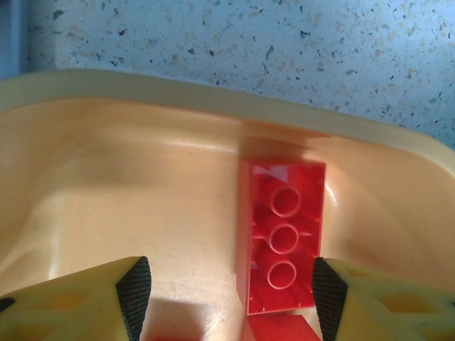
You point straight at the light orange tray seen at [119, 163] after moving 0.046m left and 0.024m up.
You point straight at the red lego seen at [280, 191] after moving 0.019m right and 0.017m up.
Ignoring sideways offset, the light orange tray is ahead of the fingertips along the gripper's pointing direction by 0.033m.
In the pointing direction, the distance still to close between the jaws and the red lego seen at [280, 191] is 0.024m.
